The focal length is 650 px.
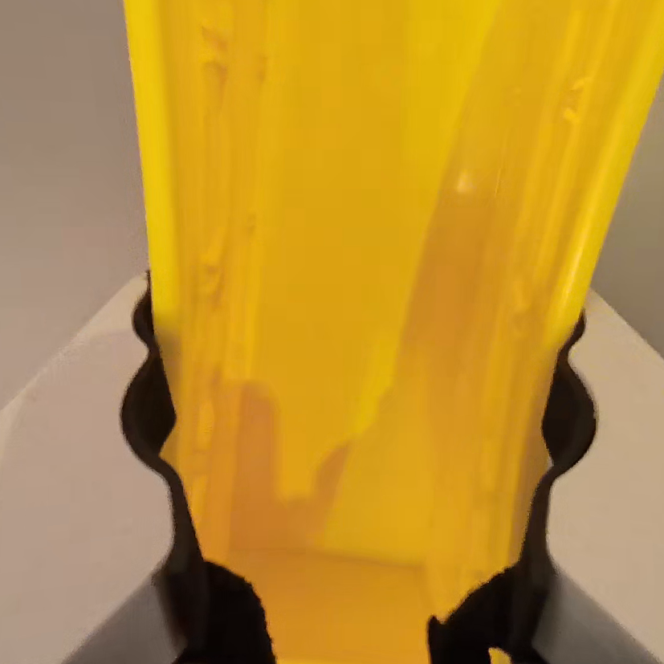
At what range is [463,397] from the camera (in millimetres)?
194

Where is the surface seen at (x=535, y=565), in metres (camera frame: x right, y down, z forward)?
(0.023, 0.026, 0.070)

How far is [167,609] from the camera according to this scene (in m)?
0.071

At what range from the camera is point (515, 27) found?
0.593 feet

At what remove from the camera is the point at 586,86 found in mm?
120

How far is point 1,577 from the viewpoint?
0.235ft

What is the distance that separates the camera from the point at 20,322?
479mm

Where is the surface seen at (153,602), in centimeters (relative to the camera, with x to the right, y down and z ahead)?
(-1.8, 2.9, 6.9)

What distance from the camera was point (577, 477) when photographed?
0.080m

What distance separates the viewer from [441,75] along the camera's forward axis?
0.189 meters

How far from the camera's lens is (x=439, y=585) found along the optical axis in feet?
0.700
